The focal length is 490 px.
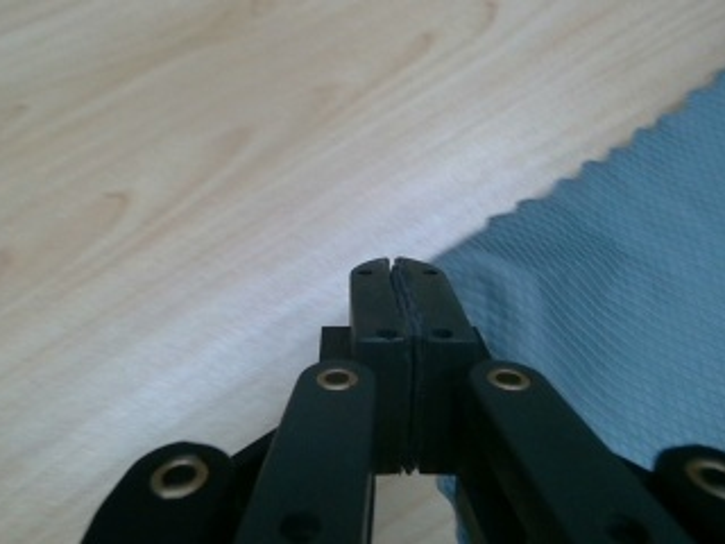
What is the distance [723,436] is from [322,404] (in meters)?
0.10

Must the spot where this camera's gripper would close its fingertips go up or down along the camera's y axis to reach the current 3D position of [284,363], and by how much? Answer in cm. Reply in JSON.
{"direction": "down", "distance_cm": 1.9}

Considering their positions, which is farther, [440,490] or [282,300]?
[282,300]

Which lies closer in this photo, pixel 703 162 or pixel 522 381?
pixel 522 381

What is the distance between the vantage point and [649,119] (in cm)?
18.1

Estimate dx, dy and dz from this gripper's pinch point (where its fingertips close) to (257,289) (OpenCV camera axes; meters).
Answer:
(-0.039, -0.002, 0.041)

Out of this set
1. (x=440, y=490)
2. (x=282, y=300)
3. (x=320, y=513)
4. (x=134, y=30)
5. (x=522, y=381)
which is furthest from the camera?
(x=134, y=30)

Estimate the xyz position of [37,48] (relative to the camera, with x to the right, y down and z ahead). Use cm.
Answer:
(-13.8, -9.5, 20.2)

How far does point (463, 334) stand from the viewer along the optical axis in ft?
0.28

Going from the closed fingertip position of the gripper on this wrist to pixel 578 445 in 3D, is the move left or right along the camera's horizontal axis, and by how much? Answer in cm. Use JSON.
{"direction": "right", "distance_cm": 2.1}

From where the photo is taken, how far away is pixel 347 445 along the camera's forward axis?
0.06 m

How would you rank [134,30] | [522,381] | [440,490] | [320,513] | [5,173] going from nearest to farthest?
[320,513], [522,381], [440,490], [5,173], [134,30]

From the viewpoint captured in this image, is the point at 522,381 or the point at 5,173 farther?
the point at 5,173

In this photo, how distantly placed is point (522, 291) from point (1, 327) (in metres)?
0.16

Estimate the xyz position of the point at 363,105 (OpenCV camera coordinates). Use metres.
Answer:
(0.000, -0.063, 0.186)

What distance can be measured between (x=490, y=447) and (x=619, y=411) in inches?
2.91

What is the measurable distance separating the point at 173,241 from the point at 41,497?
0.269 ft

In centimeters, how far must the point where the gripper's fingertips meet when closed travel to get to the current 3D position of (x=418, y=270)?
1.1

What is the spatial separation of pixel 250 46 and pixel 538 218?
13.3 cm

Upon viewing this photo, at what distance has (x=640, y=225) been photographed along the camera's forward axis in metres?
0.16

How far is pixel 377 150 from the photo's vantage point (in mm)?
177

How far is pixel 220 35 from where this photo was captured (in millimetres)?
204

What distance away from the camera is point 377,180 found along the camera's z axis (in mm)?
171

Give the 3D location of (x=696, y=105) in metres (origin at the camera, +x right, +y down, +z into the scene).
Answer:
(0.121, -0.060, 0.181)

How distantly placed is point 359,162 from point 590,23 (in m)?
0.12

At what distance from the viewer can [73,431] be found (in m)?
0.14

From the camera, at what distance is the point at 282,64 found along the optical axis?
0.20 metres
